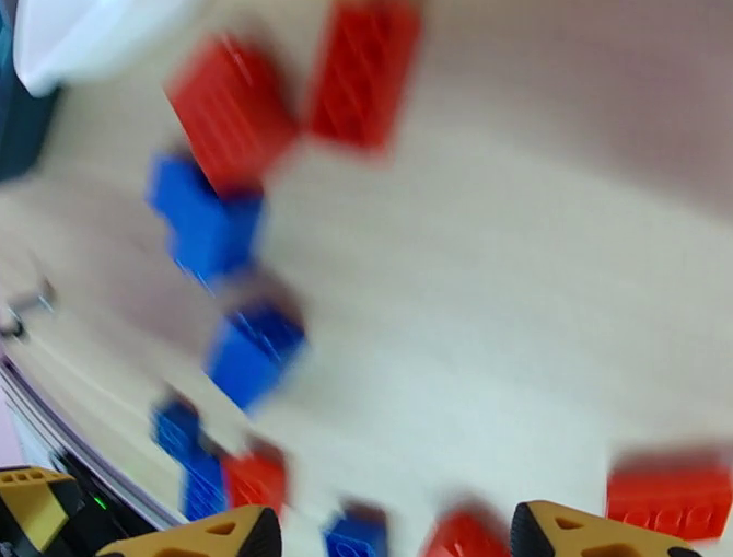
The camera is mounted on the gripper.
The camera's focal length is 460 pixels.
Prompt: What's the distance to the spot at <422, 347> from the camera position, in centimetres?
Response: about 20.3 centimetres

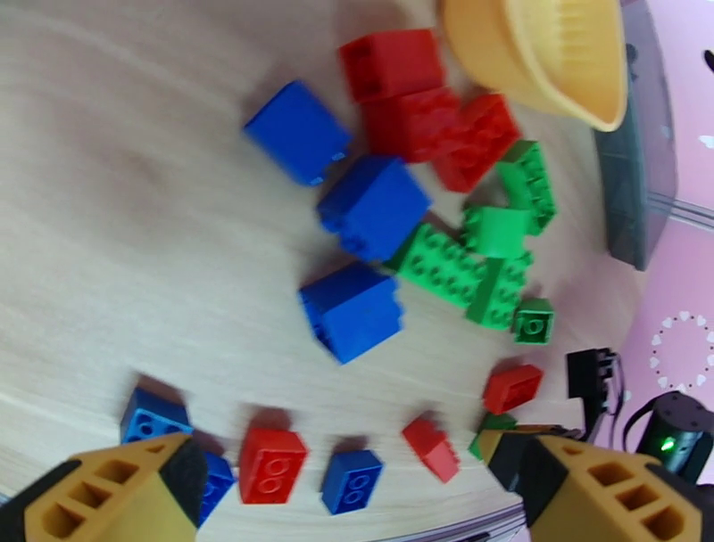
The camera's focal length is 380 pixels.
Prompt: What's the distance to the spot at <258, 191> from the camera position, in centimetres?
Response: about 16.5 centimetres

